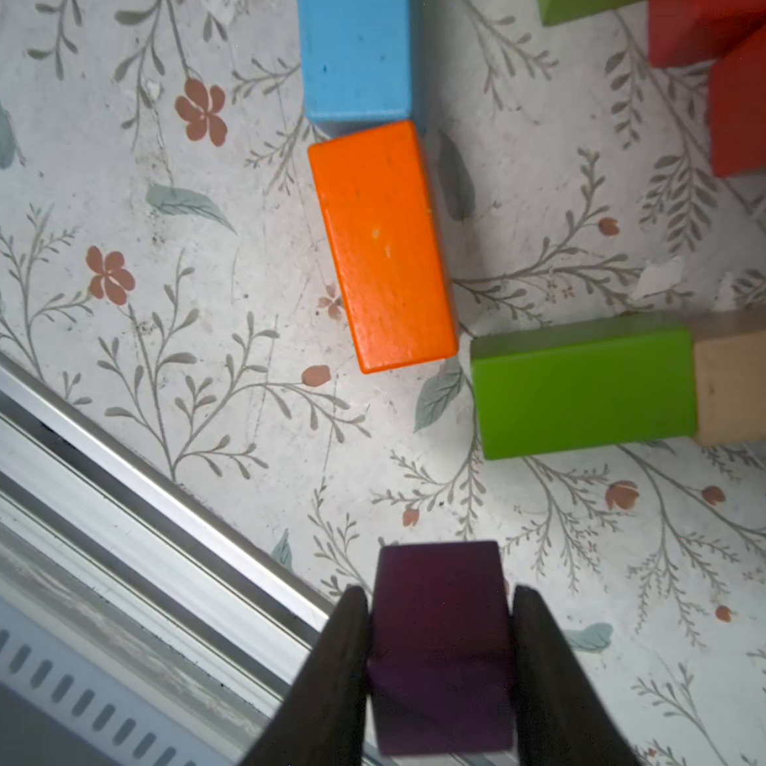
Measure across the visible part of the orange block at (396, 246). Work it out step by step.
Real size ≈ 2.8 cm
Opposite edges: (335, 261), (436, 237)
Size in the image = √((436 - 335)² + (261 - 237)²) = 104 px
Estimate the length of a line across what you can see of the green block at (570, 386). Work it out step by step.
Real size ≈ 6.1 cm
Opposite edges: (475, 398), (693, 371)
Size in the image = √((693 - 475)² + (398 - 371)²) = 220 px
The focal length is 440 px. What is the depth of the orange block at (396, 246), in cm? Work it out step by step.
Distance from the camera = focal length · real size / size in the image = 440 · 2.8 / 104 = 11.8 cm
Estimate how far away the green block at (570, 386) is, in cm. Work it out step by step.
Distance from the camera = focal length · real size / size in the image = 440 · 6.1 / 220 = 12.2 cm
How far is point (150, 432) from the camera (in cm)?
16.9
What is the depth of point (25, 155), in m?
0.149
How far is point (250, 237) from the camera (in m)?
0.151
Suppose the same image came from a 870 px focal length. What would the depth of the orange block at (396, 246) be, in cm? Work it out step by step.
Distance from the camera = focal length · real size / size in the image = 870 · 2.8 / 104 = 23.4 cm
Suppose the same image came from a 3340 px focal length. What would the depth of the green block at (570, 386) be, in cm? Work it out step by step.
Distance from the camera = focal length · real size / size in the image = 3340 · 6.1 / 220 = 92.6 cm
